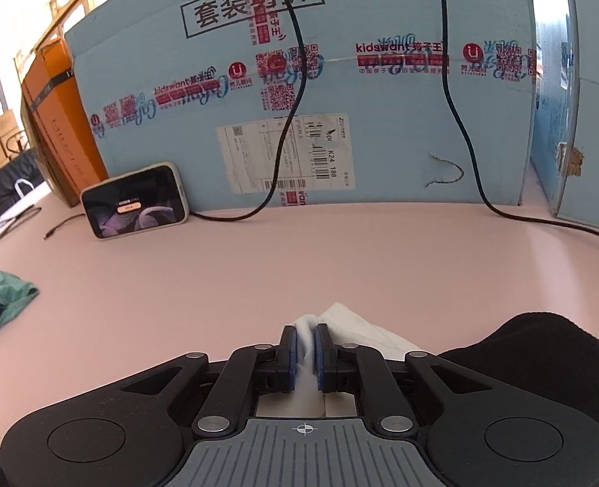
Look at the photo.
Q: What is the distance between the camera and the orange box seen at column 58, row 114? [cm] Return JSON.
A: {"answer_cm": 32.1}
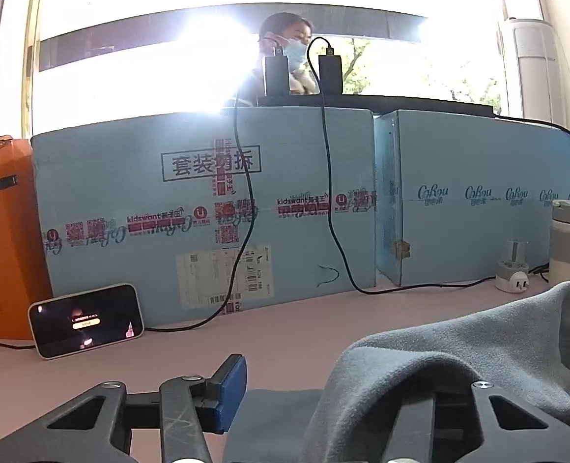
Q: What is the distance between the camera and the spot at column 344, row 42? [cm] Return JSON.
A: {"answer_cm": 265.2}
